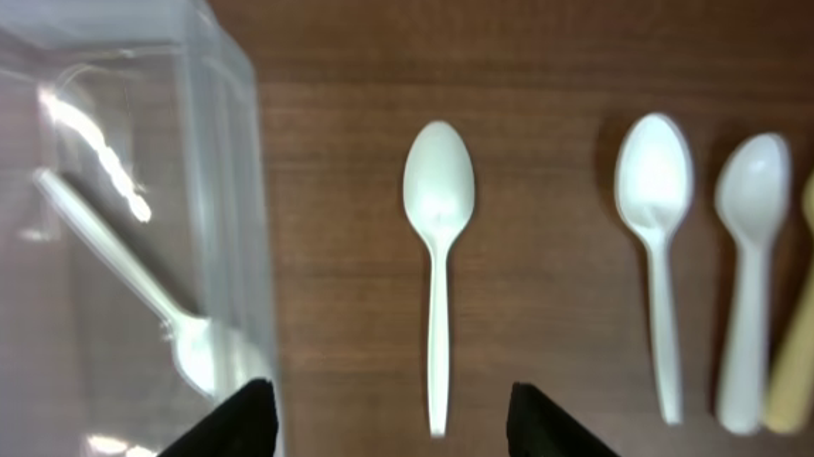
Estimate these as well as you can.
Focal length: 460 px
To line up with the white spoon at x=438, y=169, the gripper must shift right.
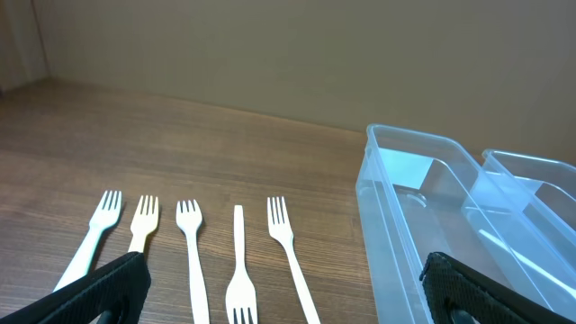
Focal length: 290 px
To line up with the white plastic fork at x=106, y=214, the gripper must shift left.
